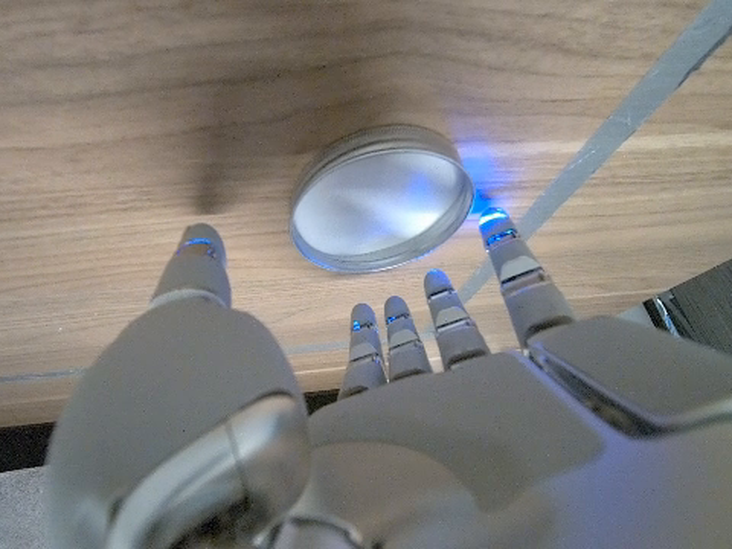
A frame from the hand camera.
true distance the point at x=653, y=243 to the round silver jar lid at x=380, y=197 (cm): 22.6
the round silver jar lid at x=380, y=197 camera depth (cm): 16.3
the point at x=482, y=191 depth (from camera) (cm): 18.4
the point at x=629, y=105 ↔ the point at x=456, y=220 distance (cm): 7.4
